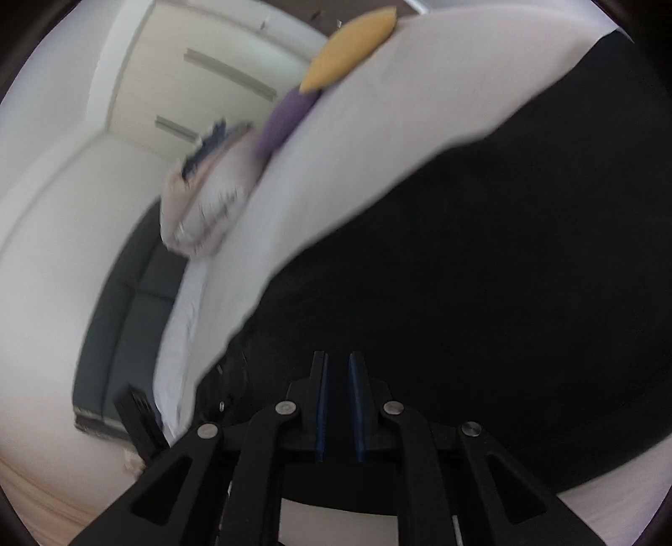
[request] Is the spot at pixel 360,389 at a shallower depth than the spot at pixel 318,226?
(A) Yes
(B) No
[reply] (A) Yes
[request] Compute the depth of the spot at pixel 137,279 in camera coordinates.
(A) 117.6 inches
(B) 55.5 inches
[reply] (B) 55.5 inches
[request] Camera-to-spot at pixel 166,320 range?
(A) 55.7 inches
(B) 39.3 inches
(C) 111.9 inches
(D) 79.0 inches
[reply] (A) 55.7 inches
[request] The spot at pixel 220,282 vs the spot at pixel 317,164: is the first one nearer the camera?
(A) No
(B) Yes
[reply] (A) No
